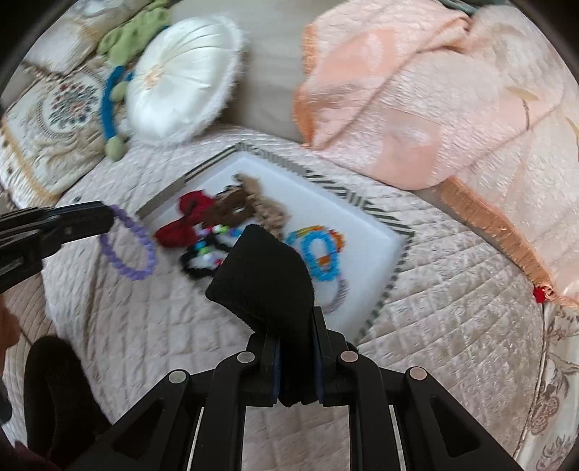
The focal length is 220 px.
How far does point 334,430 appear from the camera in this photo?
170 mm

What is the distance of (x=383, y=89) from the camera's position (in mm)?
271

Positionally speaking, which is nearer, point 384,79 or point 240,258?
point 240,258

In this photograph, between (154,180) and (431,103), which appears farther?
(154,180)

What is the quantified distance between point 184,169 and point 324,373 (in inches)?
17.04

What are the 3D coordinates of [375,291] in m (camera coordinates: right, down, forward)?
(0.099, 0.040, 0.249)

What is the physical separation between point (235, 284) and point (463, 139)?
36.5 cm

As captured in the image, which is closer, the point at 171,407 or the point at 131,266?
the point at 171,407

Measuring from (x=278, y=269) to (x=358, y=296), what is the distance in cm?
16.2

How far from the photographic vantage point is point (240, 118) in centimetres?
49.5

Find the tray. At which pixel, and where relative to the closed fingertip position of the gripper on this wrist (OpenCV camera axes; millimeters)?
[366,236], offset (103, -66, 169)

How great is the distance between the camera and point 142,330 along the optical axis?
21.2 centimetres

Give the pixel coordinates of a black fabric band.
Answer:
[267, 286]

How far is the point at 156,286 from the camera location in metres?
0.246

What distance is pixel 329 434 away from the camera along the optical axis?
16.7 cm

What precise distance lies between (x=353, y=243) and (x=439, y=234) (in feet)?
0.558

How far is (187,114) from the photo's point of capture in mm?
360

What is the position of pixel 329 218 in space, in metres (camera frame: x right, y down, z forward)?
(0.054, -0.056, 0.311)

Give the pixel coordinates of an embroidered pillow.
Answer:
(50, 120)

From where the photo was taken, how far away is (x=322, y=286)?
0.834 ft
